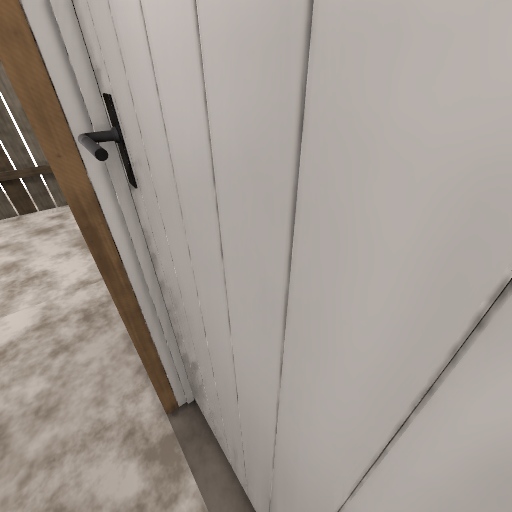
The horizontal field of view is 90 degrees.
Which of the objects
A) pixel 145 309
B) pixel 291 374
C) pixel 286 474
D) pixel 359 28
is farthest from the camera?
pixel 145 309

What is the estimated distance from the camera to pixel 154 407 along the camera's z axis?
1.040m

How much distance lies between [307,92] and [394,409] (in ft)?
0.565

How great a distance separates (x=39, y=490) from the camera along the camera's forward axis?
0.834 meters

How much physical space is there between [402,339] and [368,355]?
2.9 cm

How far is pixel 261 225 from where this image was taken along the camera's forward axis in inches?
7.29

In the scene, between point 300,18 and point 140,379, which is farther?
point 140,379

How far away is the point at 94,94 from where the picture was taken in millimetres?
435

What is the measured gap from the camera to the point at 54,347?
127.7 cm

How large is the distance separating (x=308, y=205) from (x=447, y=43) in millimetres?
79

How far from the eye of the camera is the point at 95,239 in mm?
554

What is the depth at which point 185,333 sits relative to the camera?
640 mm

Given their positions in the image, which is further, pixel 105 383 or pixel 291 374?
pixel 105 383

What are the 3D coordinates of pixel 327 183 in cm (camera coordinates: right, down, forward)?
(3.5, -3.6, 12.5)

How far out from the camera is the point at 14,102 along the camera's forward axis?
2157mm

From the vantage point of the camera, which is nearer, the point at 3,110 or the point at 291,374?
the point at 291,374

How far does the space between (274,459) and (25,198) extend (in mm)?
3217

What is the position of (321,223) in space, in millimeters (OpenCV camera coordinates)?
(35, -18, 137)

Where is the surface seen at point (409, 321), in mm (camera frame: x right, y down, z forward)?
(70, 30, 116)

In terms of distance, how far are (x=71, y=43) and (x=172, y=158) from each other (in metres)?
0.313

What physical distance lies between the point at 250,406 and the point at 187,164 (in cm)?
35.5

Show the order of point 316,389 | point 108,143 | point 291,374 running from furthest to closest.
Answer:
1. point 108,143
2. point 291,374
3. point 316,389

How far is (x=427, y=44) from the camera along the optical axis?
77mm
